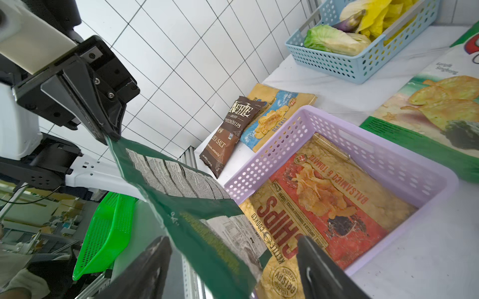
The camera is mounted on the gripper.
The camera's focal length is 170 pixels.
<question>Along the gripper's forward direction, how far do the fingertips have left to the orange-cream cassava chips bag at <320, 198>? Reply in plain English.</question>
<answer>Depth-wise, along the approach, the orange-cream cassava chips bag at <320, 198> lies in front of the fingers by 19.4cm.</answer>
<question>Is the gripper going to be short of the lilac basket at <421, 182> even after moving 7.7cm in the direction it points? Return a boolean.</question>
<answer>True</answer>
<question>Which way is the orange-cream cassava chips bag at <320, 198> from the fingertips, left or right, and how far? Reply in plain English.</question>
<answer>To line the gripper up with the orange-cream cassava chips bag at <320, 198>, it needs to move 17.1cm to the right.</answer>
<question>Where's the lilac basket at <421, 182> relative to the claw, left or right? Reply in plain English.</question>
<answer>To grasp the lilac basket at <421, 182>, the jaws have to slide right.</answer>
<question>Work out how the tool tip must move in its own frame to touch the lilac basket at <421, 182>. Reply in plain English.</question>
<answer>The hand-frame displacement from the fingertips to the lilac basket at <421, 182> is 25.9cm to the right, 5.2cm down and 12.7cm forward.</answer>
